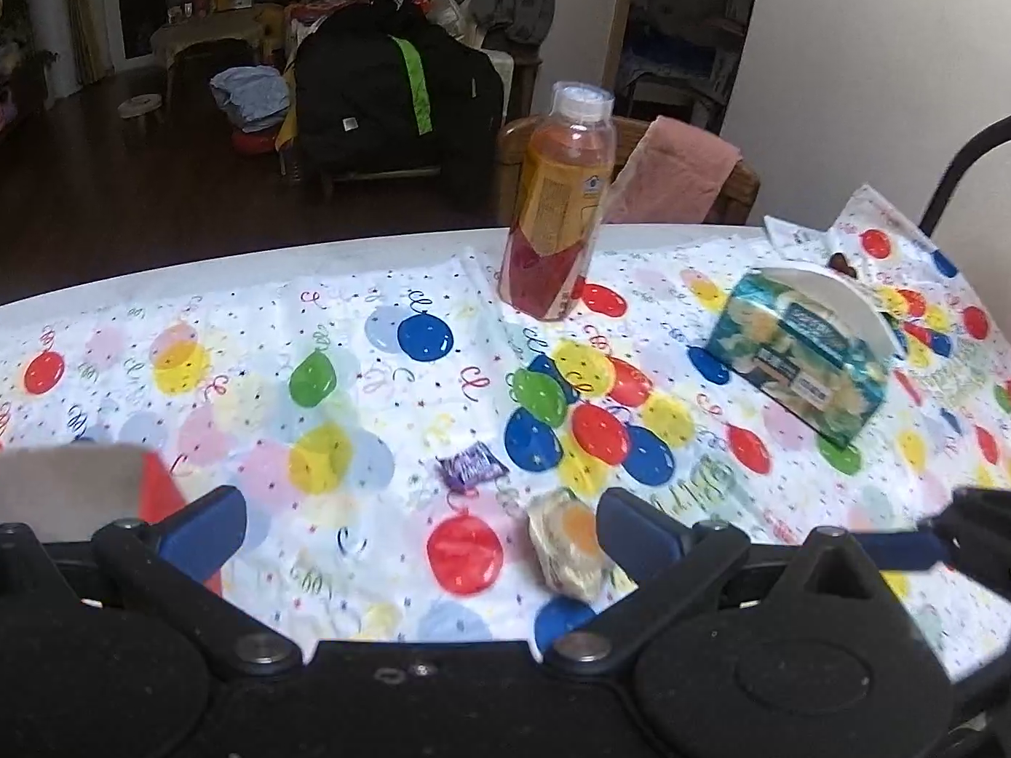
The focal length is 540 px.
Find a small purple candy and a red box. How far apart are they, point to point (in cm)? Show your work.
Small purple candy: at (471, 467), depth: about 32.7 cm
Red box: at (156, 489), depth: about 19.6 cm
Difference in the image plane: about 13.7 cm
Depth difference = 32.7 - 19.6 = 13.1 cm
Distance = sqrt(difference in the image plane^2 + depth difference^2) = sqrt(13.7^2 + 13.1^2) = 19.0 cm
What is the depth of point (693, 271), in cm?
51.0
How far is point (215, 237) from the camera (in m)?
1.785
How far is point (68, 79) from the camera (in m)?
3.227
